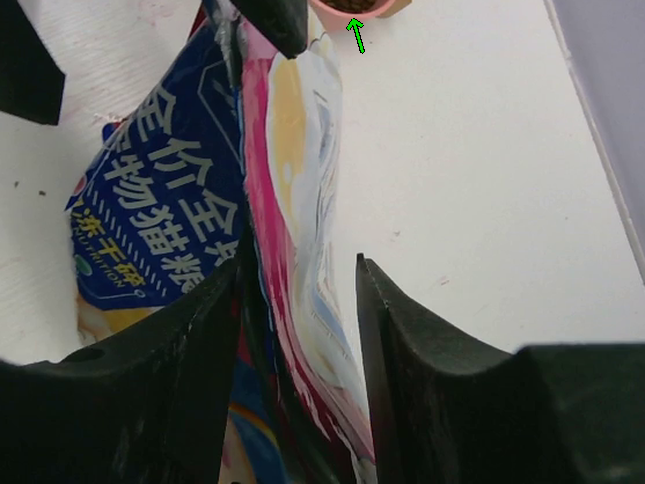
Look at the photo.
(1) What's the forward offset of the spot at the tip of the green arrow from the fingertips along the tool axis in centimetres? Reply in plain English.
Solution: Roughly 30.5 cm ahead of the tips.
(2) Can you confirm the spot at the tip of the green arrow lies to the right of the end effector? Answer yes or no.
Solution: Yes.
